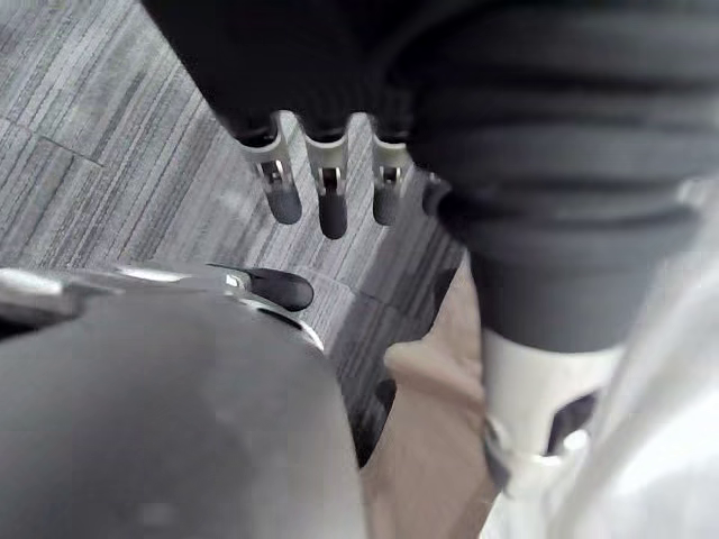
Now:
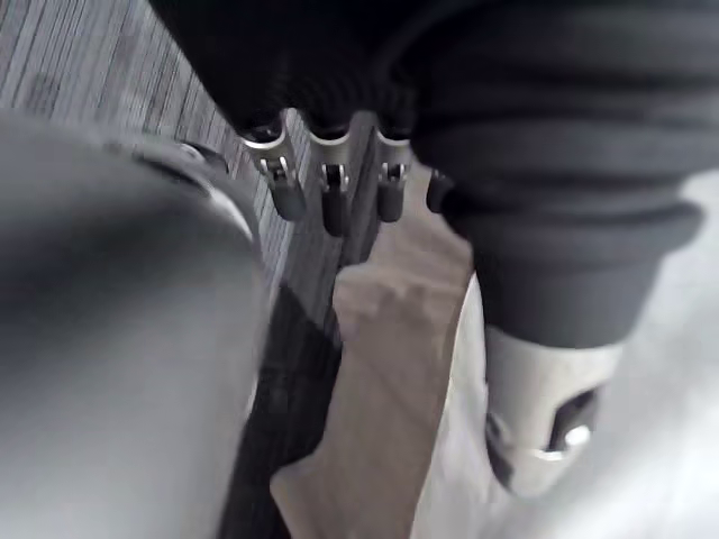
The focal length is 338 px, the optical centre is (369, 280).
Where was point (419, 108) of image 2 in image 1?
on the gripper
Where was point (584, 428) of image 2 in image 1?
on the gripper
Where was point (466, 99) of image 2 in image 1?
on the gripper
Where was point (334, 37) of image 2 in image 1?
on the gripper
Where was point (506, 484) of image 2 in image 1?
on the gripper
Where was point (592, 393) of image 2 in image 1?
on the gripper
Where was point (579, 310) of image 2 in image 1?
on the gripper
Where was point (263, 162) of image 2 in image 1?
on the gripper
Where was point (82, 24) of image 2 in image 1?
hidden
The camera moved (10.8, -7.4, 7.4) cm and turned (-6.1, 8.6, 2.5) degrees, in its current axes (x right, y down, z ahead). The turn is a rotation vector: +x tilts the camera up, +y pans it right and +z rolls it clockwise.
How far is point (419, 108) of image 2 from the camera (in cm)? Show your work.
Same point in image 1: it moves with the camera, so can't triangulate
Depth by eye: about 6.1 cm
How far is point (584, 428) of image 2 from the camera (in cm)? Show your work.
Same point in image 1: it moves with the camera, so can't triangulate
Depth by eye: about 7.6 cm
